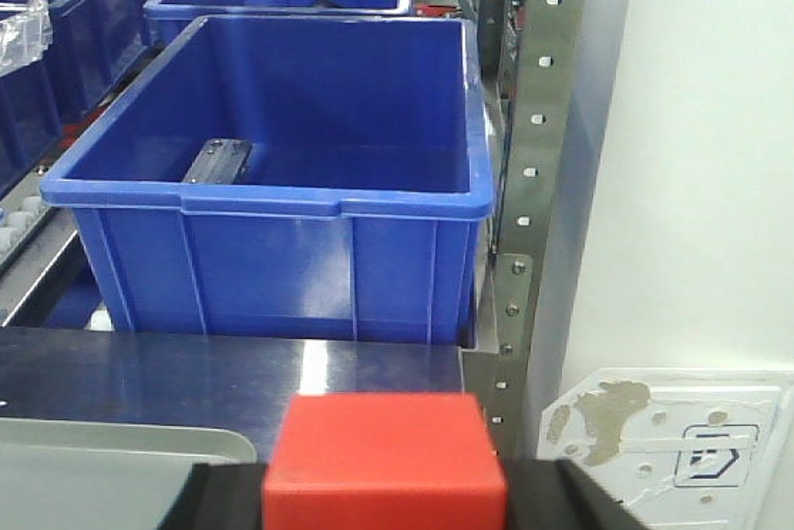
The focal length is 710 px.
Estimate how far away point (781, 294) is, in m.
0.798
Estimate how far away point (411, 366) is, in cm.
57.2
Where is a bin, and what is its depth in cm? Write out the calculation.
Location: (342, 234)
Endpoints: (53, 167), (491, 183)
Apparent size = √((491 - 53)² + (183 - 167)²) = 438 px
Physical size ≈ 34.3 cm
Distance from the camera = focal length · physical size / apparent size = 710 · 34.3 / 438 = 55.6 cm
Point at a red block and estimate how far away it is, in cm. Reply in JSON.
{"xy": [386, 483], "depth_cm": 9.1}
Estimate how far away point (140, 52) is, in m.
1.215
